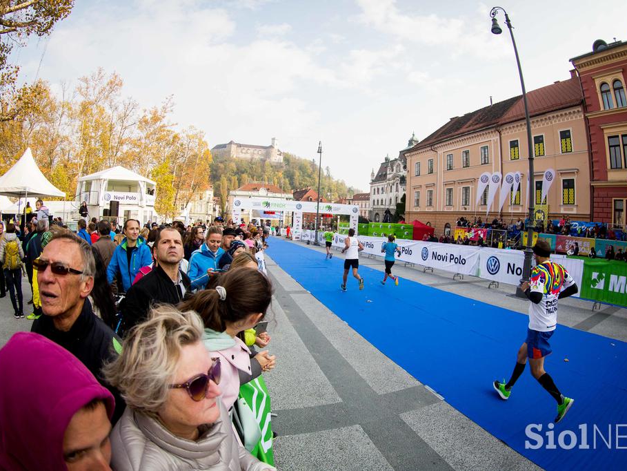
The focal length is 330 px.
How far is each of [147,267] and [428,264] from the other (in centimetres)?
1301

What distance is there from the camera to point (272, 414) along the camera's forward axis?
11.6 feet

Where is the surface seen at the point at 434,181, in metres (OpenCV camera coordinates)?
(14.24, -6.36, 38.53)

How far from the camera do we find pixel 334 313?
25.4 ft

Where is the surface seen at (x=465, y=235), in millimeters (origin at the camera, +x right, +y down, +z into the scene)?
(12455, -20, 26715)

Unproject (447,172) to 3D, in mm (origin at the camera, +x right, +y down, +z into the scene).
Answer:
(15066, -7002, 36716)

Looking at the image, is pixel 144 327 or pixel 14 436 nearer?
pixel 14 436

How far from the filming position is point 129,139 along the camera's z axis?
32.7 metres

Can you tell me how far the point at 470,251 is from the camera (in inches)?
504

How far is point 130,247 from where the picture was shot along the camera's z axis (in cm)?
520

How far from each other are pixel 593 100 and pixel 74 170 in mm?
45574

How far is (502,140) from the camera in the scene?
3079 cm

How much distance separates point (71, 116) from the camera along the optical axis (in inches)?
1159

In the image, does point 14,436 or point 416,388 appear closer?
point 14,436

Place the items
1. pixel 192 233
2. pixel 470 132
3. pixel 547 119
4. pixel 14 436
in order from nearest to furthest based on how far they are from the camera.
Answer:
pixel 14 436, pixel 192 233, pixel 547 119, pixel 470 132

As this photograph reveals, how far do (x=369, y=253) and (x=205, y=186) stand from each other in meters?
30.5

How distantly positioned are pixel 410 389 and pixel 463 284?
900 centimetres

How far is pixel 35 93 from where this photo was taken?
10122 millimetres

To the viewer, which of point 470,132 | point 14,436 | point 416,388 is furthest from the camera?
point 470,132

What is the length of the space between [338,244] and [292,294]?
1652 centimetres

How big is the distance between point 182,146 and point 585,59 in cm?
3791

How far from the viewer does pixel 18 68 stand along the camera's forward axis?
10.4m
